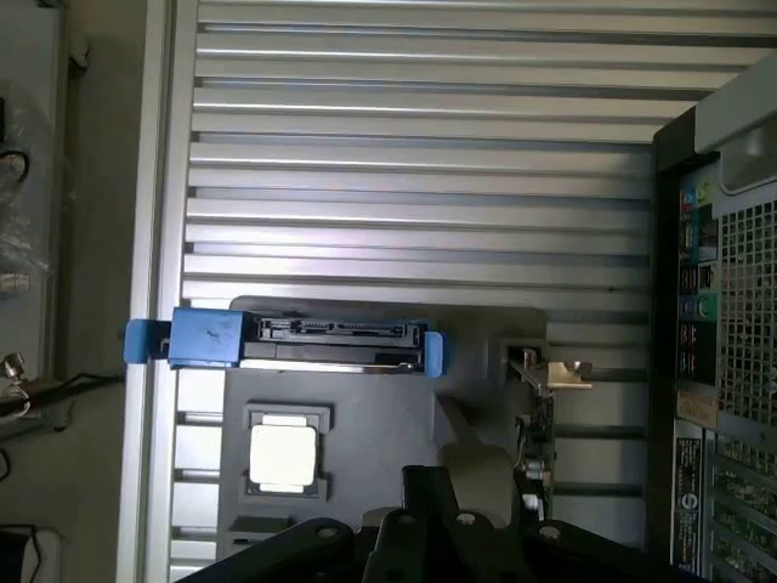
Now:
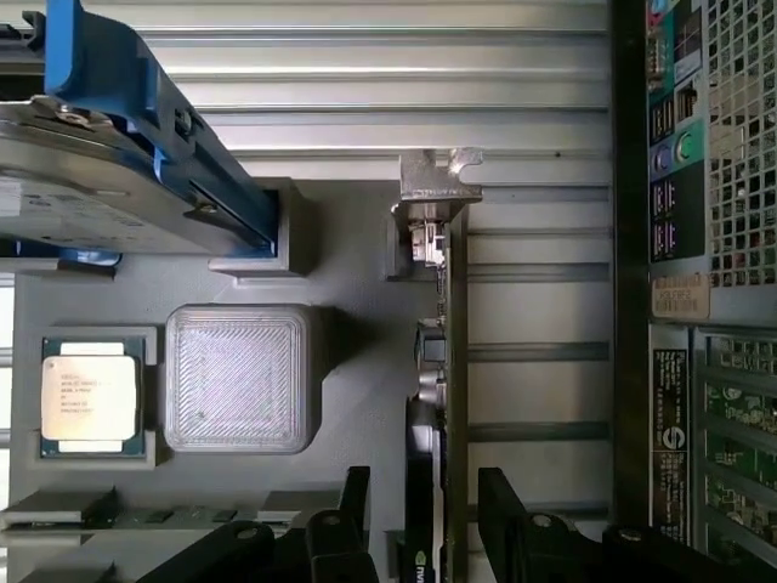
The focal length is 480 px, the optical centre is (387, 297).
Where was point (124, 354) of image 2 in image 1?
[306, 425]
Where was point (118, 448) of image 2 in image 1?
[300, 490]
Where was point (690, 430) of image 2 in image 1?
[701, 497]
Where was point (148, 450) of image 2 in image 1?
[320, 492]
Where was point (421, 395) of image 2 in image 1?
[527, 474]
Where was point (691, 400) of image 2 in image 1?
[703, 475]
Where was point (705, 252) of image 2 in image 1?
[715, 384]
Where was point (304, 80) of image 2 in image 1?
[429, 229]
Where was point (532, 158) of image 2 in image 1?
[592, 291]
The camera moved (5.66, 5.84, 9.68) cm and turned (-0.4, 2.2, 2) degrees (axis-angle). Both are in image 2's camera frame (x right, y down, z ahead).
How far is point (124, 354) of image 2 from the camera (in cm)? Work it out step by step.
Same point in image 1: (306, 425)
Lens distortion: small
Without the rotation = (306, 425) rotated by (0.4, -2.2, -2) degrees = (292, 425)
Parallax in x = 292 - 124 = 168 px
Pixels from centre = 292 - 387 = -95 px
Depth = (focal length * move right - pixels from centre * move ahead) / parallax = (480 * 5.66 - (-95) * 9.68) / 168 = (2716.8 - (-919.6)) / 168 = 3636.4 / 168 = 21.6 cm
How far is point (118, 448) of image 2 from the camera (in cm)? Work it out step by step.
Same point in image 1: (300, 490)
Lens distortion: small
Without the rotation = (300, 490) rotated by (0.4, -2.2, -2) degrees = (288, 491)
Parallax in x = 288 - 118 = 170 px
Pixels from centre = 288 - 387 = -99 px
Depth = (focal length * move right - pixels from centre * move ahead) / parallax = (480 * 5.66 - (-99) * 9.68) / 170 = (2716.8 - (-958.32)) / 170 = 3675.12 / 170 = 21.6 cm
